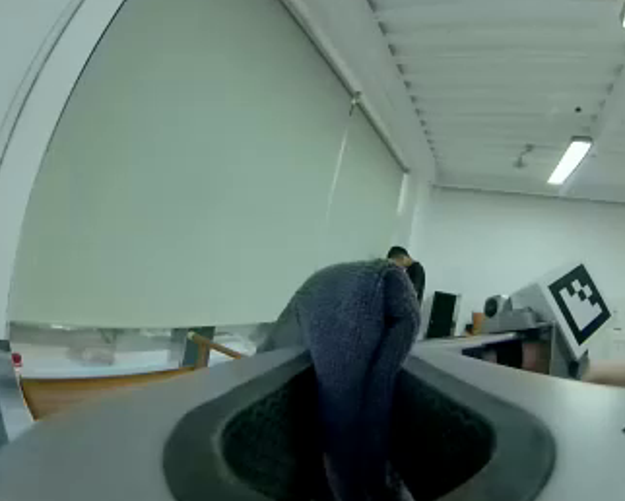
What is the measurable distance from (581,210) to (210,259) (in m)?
4.589

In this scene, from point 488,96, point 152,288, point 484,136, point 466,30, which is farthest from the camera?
point 484,136

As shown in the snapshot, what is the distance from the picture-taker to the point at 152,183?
1089 millimetres

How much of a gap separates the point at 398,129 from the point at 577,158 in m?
1.864

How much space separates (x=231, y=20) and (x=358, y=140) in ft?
5.010

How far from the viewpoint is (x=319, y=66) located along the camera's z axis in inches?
71.03

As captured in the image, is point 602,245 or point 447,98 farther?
point 602,245

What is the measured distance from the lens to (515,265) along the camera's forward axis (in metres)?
3.496

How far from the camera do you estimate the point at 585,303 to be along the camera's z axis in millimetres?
182

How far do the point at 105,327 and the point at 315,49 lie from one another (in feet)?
6.542

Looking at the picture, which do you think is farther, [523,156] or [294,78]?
[523,156]

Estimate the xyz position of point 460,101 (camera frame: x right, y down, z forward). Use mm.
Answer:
(1443, -1428, 2377)

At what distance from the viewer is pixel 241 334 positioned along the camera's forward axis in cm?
194.6

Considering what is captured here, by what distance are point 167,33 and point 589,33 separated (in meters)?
2.553

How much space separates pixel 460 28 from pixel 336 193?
1.600 m

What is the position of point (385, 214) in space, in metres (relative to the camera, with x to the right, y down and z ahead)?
(0.827, -0.400, 3.242)

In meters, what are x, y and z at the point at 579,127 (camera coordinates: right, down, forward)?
(2.623, -1.124, 2.006)

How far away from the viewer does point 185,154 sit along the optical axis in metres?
1.178

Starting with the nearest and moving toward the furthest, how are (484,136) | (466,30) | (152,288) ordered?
(152,288)
(466,30)
(484,136)

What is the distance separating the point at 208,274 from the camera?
1.401m

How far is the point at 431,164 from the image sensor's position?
3859 mm

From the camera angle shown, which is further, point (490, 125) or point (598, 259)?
point (598, 259)

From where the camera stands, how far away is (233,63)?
125.5 centimetres
